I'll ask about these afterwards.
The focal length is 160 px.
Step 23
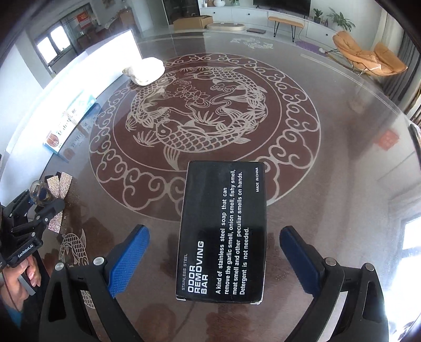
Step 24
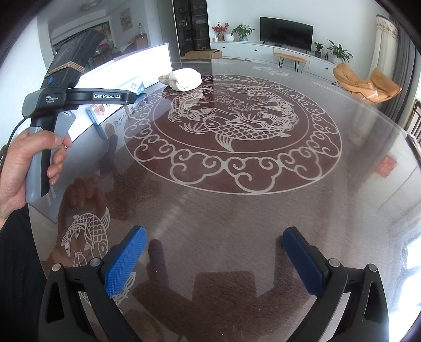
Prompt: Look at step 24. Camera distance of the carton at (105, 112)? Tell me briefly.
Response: 24.9 cm.

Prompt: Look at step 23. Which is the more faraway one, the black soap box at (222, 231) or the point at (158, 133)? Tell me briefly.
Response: The point at (158, 133) is the farther one.

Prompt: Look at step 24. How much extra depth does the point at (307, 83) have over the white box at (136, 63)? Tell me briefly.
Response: By about 4.7 cm.

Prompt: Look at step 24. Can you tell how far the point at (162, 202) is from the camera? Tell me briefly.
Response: Maybe 13.7 cm.

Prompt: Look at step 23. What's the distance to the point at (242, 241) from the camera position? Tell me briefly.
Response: Roughly 9.7 cm from the viewpoint.

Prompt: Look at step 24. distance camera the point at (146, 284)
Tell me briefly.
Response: It's 9.4 cm away.

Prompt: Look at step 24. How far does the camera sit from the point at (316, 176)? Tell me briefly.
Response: About 14.2 cm from the camera.

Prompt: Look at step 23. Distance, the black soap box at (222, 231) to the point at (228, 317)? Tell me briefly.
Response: The distance is about 8.5 cm.

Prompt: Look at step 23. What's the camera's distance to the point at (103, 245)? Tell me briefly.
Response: It's roughly 13.5 cm from the lens.

